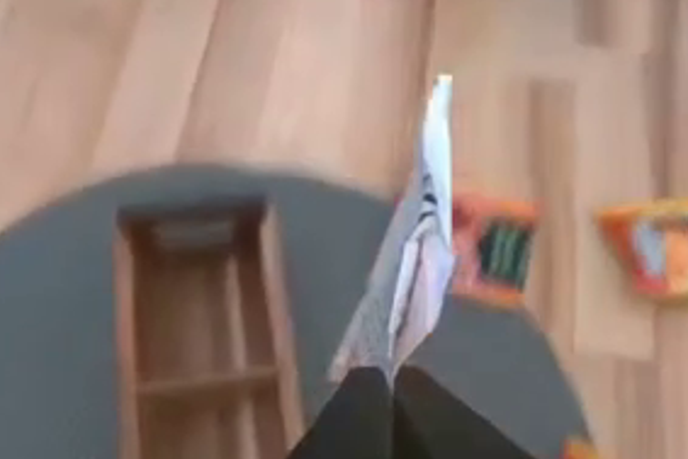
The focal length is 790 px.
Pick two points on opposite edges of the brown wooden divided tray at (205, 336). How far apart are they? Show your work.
Actual size ~ 7.7 cm
Edges: (120, 384), (295, 380)
Apparent size = sqrt((295 - 120)**2 + (384 - 380)**2) = 175 px
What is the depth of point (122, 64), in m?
0.485
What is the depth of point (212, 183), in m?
0.448
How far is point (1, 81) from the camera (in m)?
0.478
